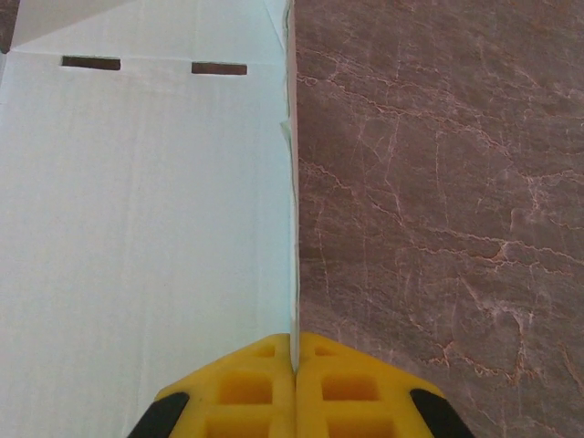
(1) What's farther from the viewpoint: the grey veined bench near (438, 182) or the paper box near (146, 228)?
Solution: grey veined bench
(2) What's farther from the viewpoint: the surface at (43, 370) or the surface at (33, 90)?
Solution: surface at (33, 90)
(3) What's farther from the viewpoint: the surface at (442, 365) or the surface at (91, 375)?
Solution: surface at (442, 365)
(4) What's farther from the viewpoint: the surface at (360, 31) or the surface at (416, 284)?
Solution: surface at (360, 31)
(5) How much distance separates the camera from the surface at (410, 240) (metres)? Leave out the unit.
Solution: 0.153
